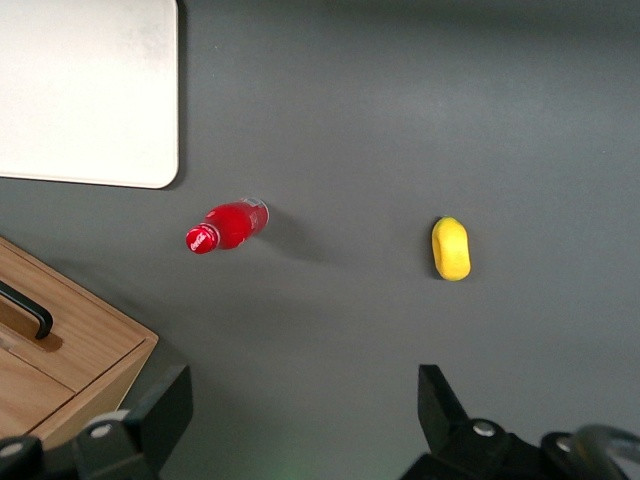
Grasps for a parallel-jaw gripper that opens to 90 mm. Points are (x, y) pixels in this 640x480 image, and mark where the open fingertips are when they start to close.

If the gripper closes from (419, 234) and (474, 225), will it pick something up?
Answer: Yes

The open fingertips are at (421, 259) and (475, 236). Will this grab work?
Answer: Yes

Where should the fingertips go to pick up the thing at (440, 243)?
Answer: [[425, 251], [470, 244]]

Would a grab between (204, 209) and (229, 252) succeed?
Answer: Yes

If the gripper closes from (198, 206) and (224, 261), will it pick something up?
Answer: Yes

